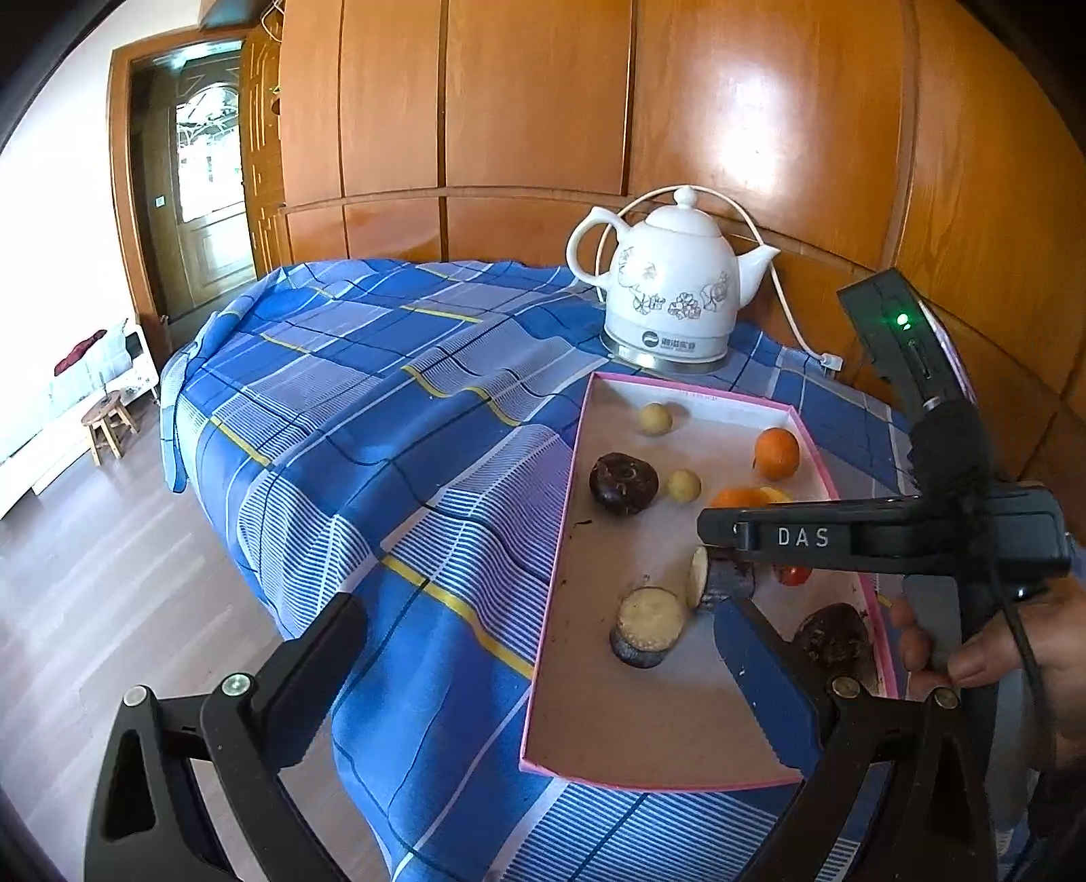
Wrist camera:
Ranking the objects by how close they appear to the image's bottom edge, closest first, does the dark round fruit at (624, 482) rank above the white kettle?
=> Yes
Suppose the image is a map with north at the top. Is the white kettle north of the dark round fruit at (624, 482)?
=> Yes
